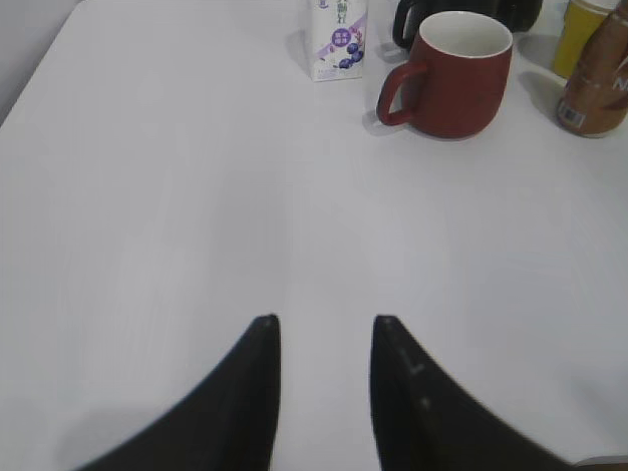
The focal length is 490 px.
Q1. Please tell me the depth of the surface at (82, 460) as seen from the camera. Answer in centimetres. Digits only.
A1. 27.3

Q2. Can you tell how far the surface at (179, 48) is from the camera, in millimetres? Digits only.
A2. 545

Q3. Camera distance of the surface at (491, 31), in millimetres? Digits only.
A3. 426

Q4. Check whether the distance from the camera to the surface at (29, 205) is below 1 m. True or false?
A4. True

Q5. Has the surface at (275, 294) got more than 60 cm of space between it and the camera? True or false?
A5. False

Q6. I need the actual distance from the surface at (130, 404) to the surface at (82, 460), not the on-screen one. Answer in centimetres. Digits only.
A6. 3.6

